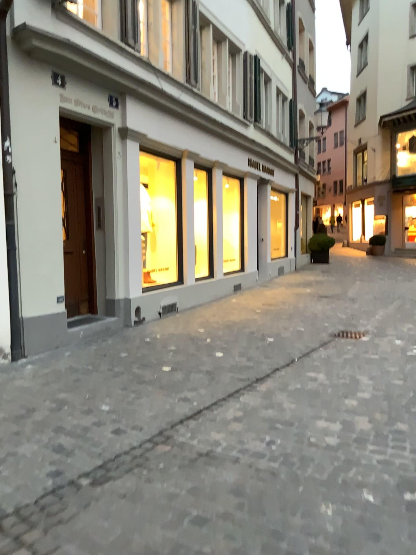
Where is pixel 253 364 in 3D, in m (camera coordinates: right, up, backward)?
(0.47, -0.94, -4.65)

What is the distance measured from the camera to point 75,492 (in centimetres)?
239

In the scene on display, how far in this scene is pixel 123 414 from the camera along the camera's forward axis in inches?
134

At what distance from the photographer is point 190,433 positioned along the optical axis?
306 cm

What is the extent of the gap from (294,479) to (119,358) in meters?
2.78

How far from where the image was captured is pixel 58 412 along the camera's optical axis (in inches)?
135

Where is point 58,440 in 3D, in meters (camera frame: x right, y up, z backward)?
(-0.97, -1.10, -2.98)

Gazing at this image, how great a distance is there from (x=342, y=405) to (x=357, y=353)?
5.10 ft

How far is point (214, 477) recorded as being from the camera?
249cm

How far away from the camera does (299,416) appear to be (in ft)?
10.8

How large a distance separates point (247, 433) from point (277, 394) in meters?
0.79

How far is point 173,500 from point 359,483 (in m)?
0.96

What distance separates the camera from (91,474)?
256cm

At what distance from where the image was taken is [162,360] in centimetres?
478

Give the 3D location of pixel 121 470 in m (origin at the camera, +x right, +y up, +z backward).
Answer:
(-0.49, -1.13, -2.61)

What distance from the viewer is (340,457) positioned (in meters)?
2.65
